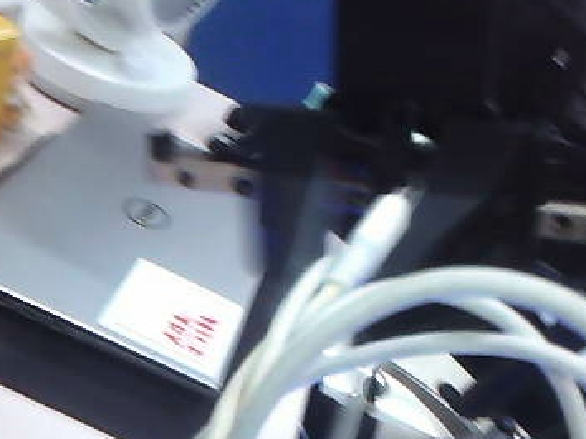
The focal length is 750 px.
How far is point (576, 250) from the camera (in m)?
0.23
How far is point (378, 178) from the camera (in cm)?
22.3
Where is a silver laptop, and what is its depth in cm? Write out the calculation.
Position in the image: (143, 262)
Endpoints: (7, 181), (252, 294)
Size in pixels = √((252 − 7)² + (294 − 181)²) = 270 px
True size ≈ 22.5 cm
Depth = focal length × true size ÷ size in pixels = 750 × 22.5 ÷ 270 = 62.5 cm
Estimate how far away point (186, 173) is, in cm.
25.7
